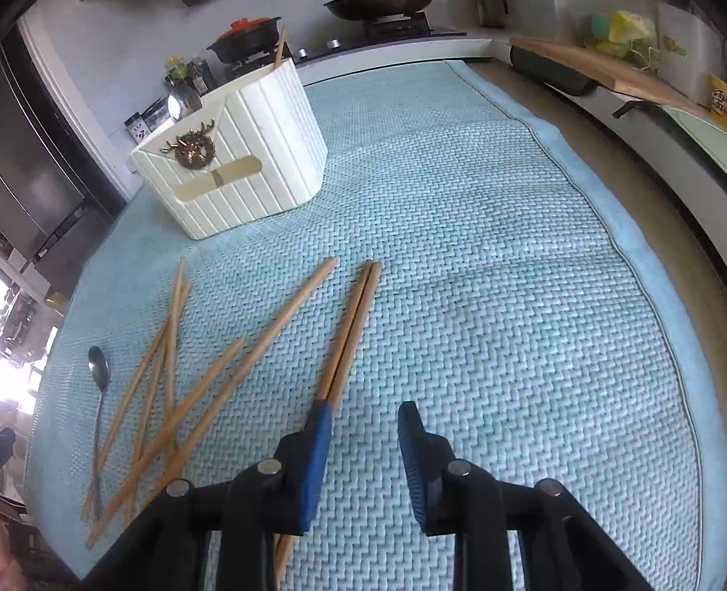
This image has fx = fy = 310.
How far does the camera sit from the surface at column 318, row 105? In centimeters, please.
47.7
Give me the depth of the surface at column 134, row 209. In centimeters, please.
47.9
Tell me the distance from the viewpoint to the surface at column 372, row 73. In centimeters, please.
53.9
